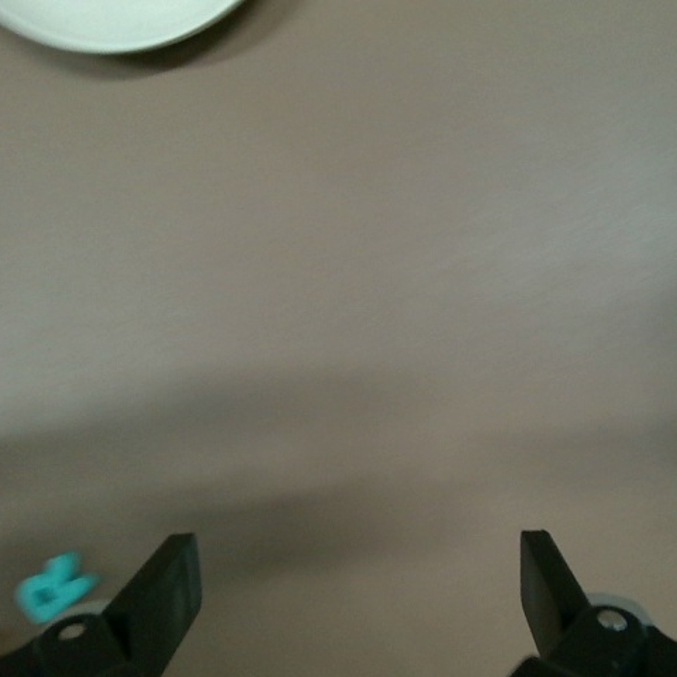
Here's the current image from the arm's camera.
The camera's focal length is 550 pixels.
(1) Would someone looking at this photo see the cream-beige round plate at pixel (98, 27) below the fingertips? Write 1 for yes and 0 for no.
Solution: 0.
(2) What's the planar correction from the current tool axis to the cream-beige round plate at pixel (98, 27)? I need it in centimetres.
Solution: You'd move 14.5 centimetres to the left and 20.9 centimetres up.
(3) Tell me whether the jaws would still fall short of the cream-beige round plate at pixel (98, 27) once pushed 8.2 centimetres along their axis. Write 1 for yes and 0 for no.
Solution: 1
